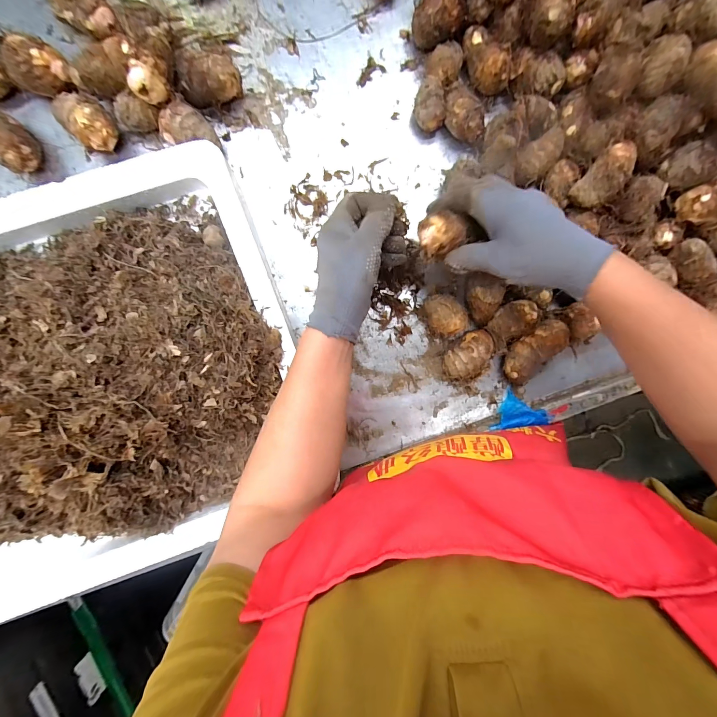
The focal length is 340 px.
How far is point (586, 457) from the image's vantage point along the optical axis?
1.26 meters

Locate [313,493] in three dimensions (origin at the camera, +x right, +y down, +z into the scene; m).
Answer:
(-0.040, 0.121, 0.301)

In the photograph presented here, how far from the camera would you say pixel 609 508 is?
0.651 ft

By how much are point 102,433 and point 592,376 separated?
53.6 centimetres

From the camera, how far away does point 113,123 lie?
0.35 meters

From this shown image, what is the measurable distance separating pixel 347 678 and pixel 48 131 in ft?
1.82

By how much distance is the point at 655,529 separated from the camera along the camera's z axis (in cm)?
18.3

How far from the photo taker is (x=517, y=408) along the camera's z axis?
41.0 cm

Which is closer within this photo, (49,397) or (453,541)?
(453,541)

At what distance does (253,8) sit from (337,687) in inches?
23.15

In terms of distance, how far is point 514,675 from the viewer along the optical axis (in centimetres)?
14.3

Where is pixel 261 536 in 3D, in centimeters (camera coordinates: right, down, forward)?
(-7.7, 14.0, 26.7)

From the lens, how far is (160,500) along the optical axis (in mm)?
346

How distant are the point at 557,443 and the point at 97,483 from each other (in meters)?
0.45

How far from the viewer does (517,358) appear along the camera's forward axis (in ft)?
1.29

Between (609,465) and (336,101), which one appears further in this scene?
(609,465)

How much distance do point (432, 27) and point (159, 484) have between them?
0.55 m

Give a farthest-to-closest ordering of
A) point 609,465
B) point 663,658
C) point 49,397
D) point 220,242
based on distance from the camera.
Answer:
point 609,465, point 220,242, point 49,397, point 663,658

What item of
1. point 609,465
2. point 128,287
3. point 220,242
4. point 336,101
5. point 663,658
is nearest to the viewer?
point 663,658

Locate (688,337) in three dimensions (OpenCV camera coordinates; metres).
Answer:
(0.242, -0.015, 0.248)

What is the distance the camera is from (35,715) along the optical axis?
0.48 metres

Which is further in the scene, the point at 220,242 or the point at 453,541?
the point at 220,242

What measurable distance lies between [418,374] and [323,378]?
0.16 m
